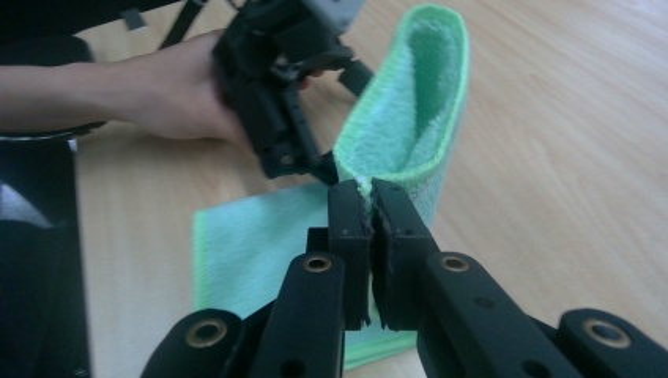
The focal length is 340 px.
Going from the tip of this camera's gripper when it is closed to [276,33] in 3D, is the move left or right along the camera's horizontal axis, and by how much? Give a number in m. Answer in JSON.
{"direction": "left", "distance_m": 0.039}

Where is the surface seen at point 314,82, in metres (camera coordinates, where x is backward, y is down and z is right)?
(-0.320, -0.099, -0.018)

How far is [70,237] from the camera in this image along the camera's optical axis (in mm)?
256

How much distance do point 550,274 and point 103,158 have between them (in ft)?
1.131

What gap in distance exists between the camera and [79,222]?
25.4cm

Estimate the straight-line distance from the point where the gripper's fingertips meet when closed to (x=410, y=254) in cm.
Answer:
3.9

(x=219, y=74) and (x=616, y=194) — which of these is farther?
(x=616, y=194)

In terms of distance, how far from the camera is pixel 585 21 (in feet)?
1.134

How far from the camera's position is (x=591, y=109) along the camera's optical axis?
0.278 metres

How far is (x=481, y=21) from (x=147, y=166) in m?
0.354

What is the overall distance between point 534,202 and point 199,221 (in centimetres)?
23.3

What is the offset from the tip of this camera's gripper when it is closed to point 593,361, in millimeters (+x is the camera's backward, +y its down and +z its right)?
(62, 19, 29)

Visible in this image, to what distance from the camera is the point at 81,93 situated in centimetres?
23.8

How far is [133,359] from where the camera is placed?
19.6 centimetres

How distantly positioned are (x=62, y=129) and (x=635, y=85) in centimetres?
47.5

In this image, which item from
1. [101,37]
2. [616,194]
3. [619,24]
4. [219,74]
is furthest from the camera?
[101,37]

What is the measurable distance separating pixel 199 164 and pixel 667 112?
37.5cm

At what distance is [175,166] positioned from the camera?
276 mm

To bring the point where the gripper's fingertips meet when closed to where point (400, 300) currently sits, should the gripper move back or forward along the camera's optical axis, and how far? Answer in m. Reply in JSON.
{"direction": "back", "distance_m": 0.035}

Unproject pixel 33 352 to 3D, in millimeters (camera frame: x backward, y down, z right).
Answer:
(-207, 99, -182)

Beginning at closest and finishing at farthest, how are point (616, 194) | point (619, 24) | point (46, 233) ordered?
1. point (616, 194)
2. point (46, 233)
3. point (619, 24)

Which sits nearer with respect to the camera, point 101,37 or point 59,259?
point 59,259

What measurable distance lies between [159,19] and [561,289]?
0.481m

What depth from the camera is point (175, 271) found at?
22.5cm

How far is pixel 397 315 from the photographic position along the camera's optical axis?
7.8 cm

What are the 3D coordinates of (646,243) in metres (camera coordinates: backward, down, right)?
(-0.212, 0.034, 0.196)

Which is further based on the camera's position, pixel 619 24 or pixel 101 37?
pixel 101 37
